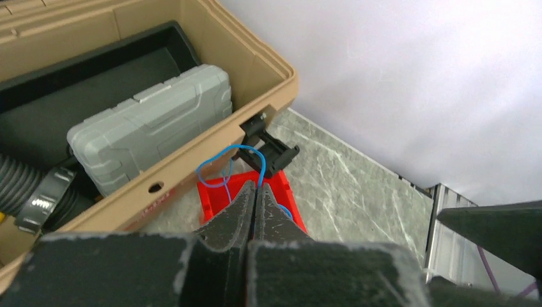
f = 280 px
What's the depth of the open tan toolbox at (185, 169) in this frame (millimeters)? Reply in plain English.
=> 252 mm.
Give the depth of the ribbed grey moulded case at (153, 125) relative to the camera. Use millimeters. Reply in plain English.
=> The camera is 298 mm from the ribbed grey moulded case at (153, 125).
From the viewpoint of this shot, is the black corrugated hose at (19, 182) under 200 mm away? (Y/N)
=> N
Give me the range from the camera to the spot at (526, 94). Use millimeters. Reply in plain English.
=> 373 mm, roughly.
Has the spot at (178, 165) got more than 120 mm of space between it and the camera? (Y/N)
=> Y
